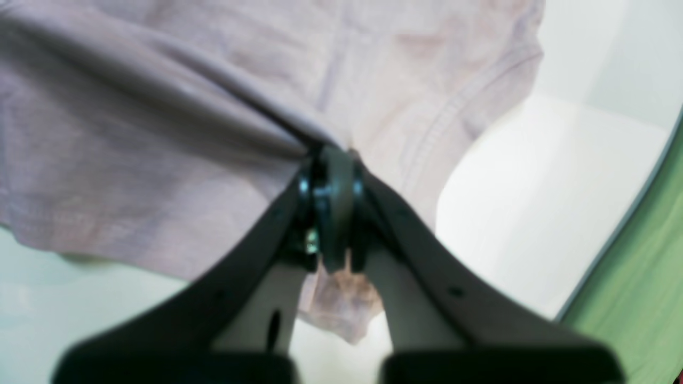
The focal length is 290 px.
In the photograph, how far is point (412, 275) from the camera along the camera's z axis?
6.4cm

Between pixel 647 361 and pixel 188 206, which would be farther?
pixel 647 361

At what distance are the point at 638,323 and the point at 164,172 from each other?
41.8 cm

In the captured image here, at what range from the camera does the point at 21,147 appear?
11.8 cm

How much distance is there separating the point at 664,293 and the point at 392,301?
0.366 meters

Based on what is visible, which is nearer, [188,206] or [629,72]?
[188,206]

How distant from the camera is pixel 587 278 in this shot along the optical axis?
0.243m

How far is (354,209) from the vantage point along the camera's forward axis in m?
0.095

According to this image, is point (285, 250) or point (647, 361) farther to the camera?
point (647, 361)

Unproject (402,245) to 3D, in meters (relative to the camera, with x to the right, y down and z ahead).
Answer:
(0.015, 0.013, 0.071)

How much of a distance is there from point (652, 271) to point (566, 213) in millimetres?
137

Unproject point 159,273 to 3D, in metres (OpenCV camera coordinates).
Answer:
(-0.090, 0.040, 0.143)

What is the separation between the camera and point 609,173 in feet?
0.735

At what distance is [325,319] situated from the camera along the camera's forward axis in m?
0.180

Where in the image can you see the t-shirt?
(134, 134)

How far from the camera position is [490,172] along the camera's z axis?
7.64 inches

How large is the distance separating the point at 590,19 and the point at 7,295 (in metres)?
0.368

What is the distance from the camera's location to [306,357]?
7.32 inches
